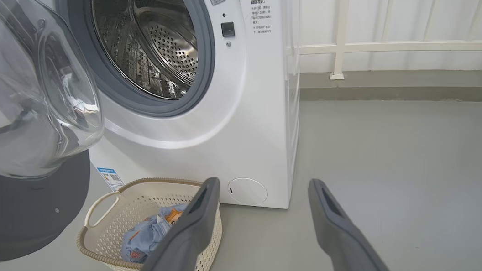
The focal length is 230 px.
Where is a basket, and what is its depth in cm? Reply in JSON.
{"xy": [150, 193], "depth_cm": 60.5}
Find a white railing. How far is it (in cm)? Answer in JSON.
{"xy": [400, 46], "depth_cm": 105.3}
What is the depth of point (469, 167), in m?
0.671
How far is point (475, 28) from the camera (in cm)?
93.2
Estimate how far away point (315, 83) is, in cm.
117.3
